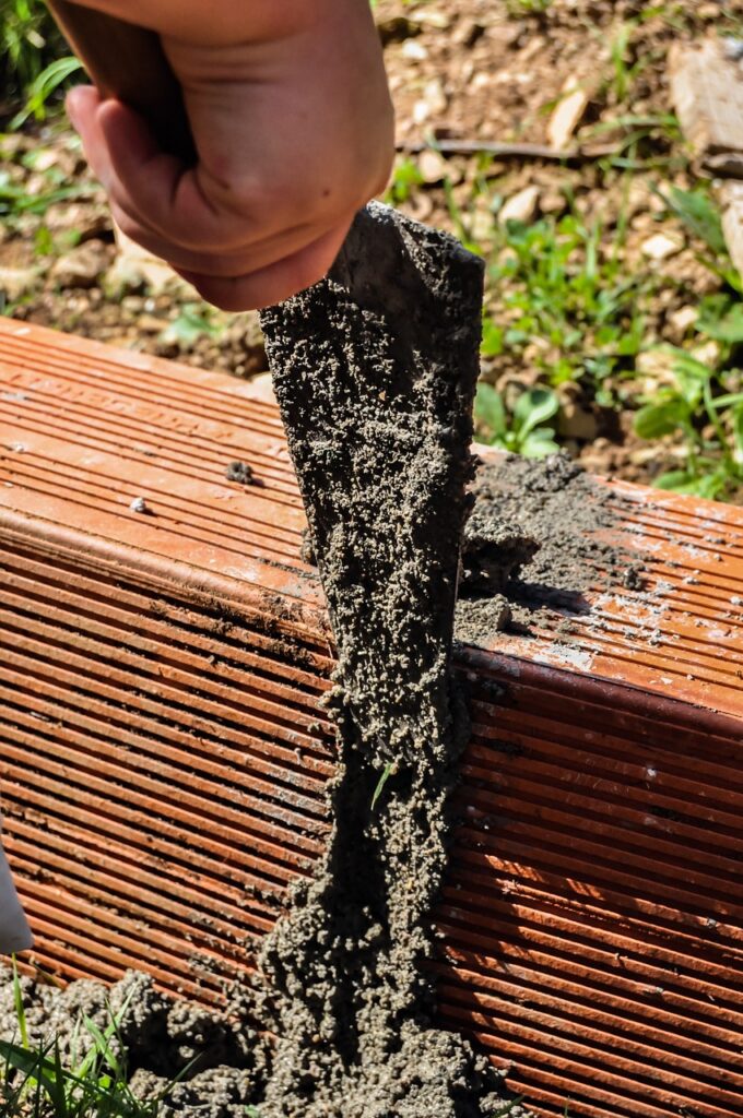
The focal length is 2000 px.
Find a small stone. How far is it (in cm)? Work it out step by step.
Location: (566, 114)
Endpoints: (555, 149), (577, 85)
Size in pixels = sqrt((577 - 555)**2 + (149 - 85)**2) = 68 px
Actual size ~ 3.6 cm
Depth = focal length * actual size / size in pixels = 2000 * 3.6 / 68 = 105.9 cm
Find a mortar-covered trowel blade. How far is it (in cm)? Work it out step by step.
Location: (386, 439)
Endpoints: (381, 206), (390, 757)
Size in pixels = sqrt((390 - 381)**2 + (757 - 206)**2) = 551 px
Actual size ~ 16.3 cm
Depth = focal length * actual size / size in pixels = 2000 * 16.3 / 551 = 59.2 cm
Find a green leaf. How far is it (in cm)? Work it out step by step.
Location: (45, 90)
Endpoints: (11, 131), (72, 56)
Size in pixels = sqrt((72 - 11)**2 + (131 - 56)**2) = 97 px
Actual size ~ 5.6 cm
Depth = focal length * actual size / size in pixels = 2000 * 5.6 / 97 = 115.5 cm
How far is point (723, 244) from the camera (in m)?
0.978
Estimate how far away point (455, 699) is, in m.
0.607
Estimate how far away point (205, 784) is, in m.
0.656
